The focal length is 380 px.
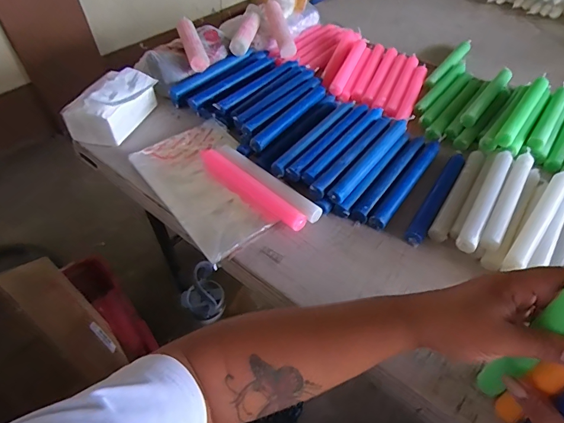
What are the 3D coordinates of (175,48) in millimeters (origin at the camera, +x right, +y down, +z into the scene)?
(-199, -304, 719)

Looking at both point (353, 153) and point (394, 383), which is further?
point (353, 153)

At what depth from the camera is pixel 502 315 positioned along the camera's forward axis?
0.28 m

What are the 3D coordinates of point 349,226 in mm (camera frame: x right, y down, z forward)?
(90, 20, 506)

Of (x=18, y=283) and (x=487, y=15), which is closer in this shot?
(x=18, y=283)

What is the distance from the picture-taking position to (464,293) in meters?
0.29

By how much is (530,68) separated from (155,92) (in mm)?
742

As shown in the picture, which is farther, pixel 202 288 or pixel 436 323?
pixel 202 288

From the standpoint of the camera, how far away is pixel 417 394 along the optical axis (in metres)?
0.38

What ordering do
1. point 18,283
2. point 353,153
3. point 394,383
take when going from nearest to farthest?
point 394,383 < point 353,153 < point 18,283

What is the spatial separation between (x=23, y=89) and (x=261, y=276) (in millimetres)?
1830

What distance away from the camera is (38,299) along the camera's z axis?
72.5cm

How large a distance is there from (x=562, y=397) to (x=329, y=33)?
79.6 centimetres

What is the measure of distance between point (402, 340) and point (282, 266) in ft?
0.66

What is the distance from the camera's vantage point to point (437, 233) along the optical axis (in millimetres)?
483

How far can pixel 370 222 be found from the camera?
0.50 meters

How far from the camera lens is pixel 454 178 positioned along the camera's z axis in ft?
1.80

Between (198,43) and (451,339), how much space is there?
65.5 cm

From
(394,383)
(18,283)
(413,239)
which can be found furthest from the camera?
(18,283)

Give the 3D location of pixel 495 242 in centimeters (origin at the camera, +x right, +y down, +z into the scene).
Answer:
(24.8, 3.6, 44.4)

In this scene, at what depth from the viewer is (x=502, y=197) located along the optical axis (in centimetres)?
49.2

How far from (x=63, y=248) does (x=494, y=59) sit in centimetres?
153.9

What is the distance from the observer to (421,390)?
1.254 feet
